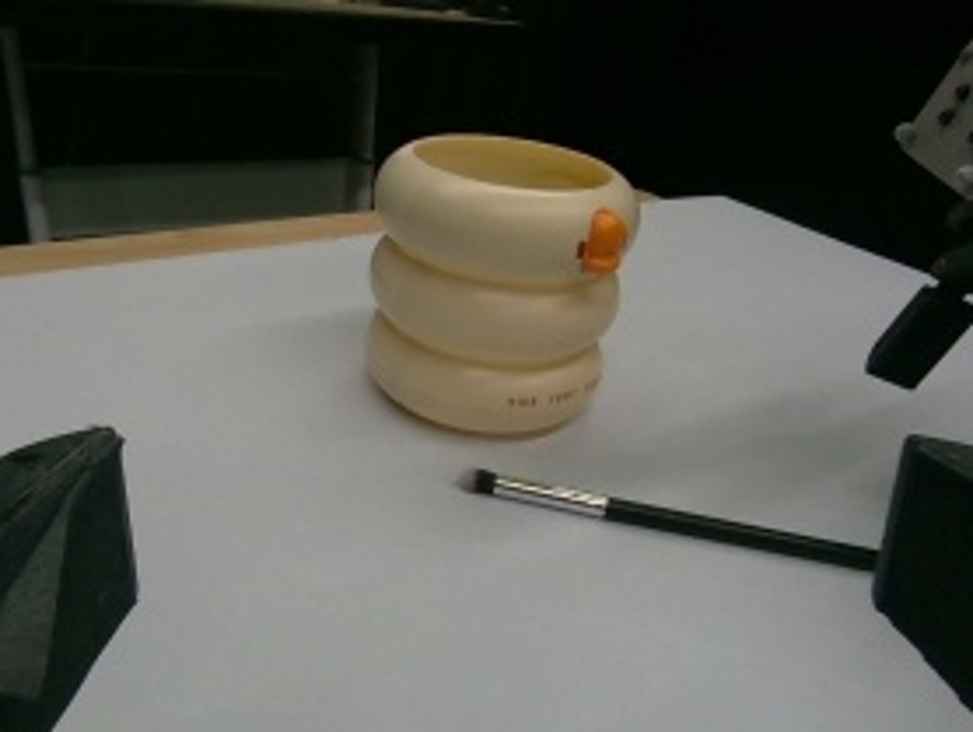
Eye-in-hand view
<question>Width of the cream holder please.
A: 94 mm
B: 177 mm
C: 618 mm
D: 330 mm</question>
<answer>A: 94 mm</answer>
